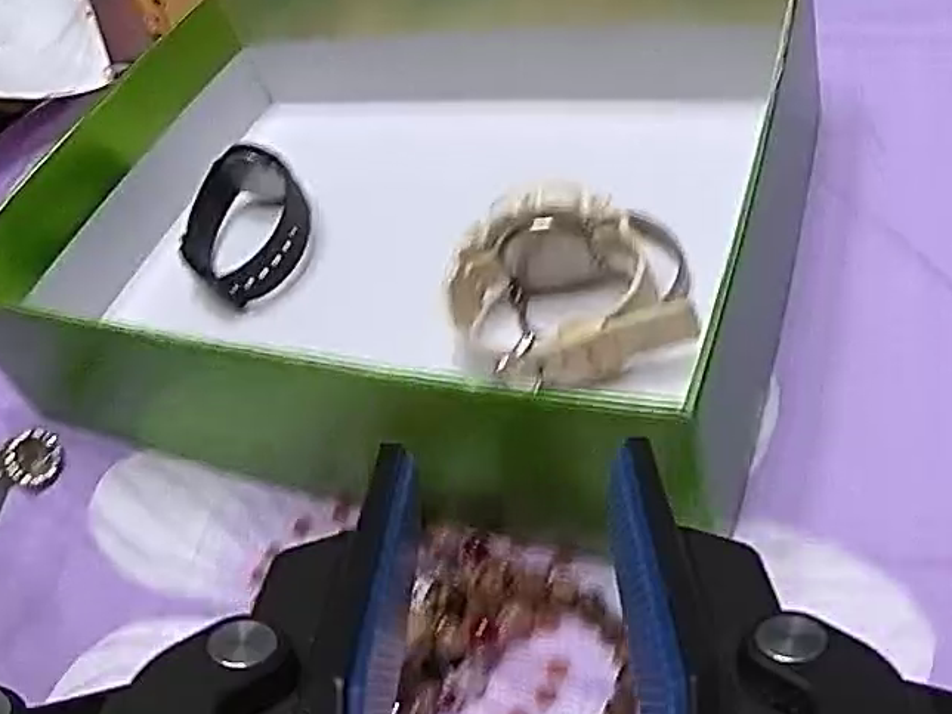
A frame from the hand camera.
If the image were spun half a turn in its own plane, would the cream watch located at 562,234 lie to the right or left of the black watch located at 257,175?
left
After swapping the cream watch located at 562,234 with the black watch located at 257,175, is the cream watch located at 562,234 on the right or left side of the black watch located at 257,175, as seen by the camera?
left
